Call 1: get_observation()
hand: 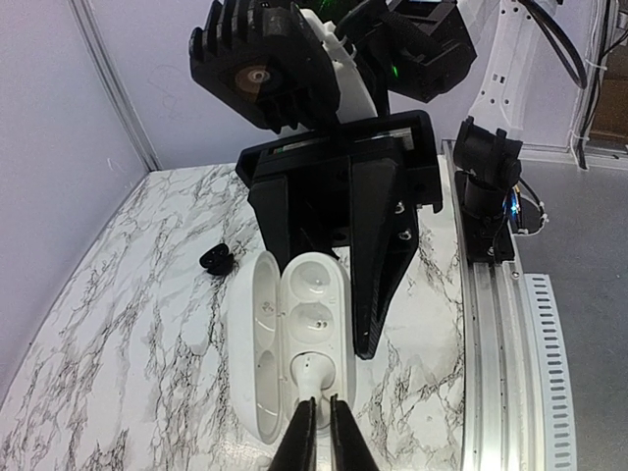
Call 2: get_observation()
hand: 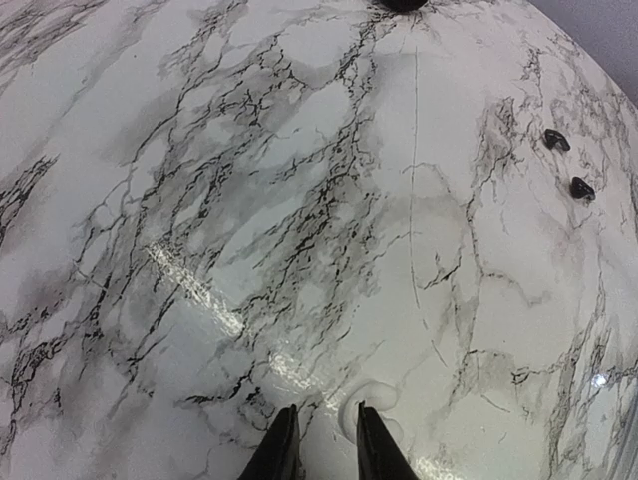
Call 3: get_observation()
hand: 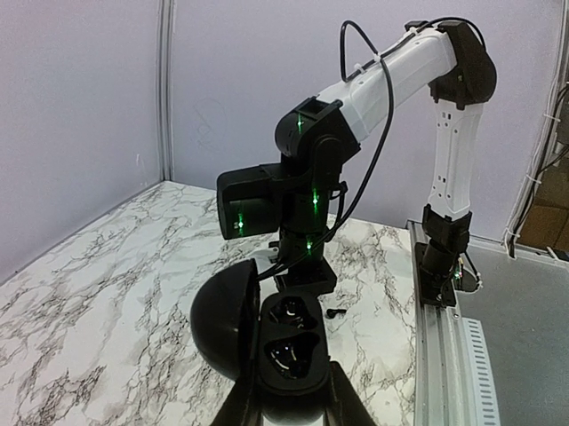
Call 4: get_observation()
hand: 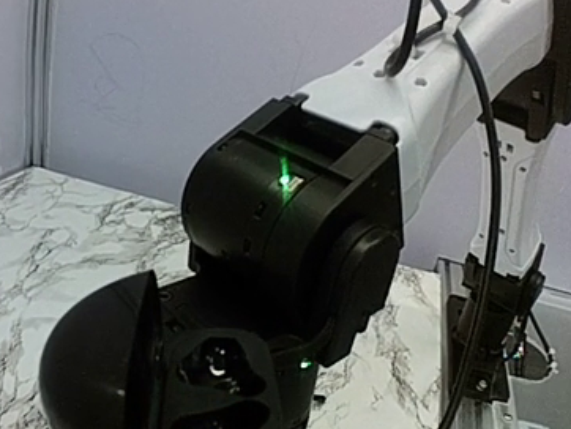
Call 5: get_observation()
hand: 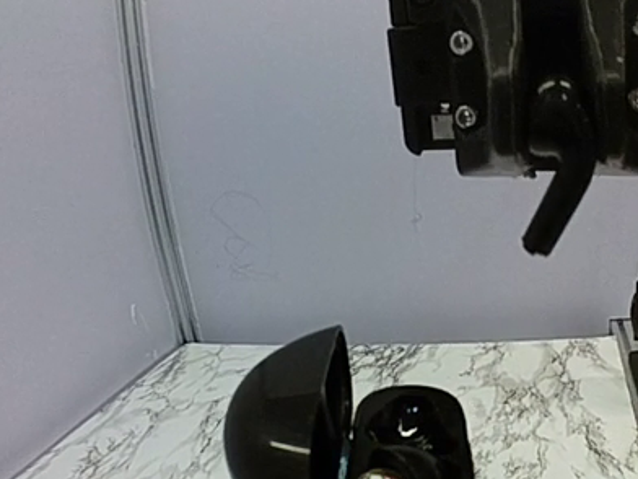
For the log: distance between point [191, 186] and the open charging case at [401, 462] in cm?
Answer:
89.3
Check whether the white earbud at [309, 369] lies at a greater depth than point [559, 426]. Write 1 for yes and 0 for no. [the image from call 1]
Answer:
0
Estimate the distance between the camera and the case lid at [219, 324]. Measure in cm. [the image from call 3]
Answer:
7.9
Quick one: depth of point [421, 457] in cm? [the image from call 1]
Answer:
26.3
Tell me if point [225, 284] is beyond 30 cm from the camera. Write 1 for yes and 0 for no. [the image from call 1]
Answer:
1
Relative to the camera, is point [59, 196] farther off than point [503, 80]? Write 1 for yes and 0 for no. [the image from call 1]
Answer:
1
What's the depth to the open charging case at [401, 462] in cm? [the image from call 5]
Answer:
7.7
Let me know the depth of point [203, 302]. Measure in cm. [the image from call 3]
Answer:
8.7
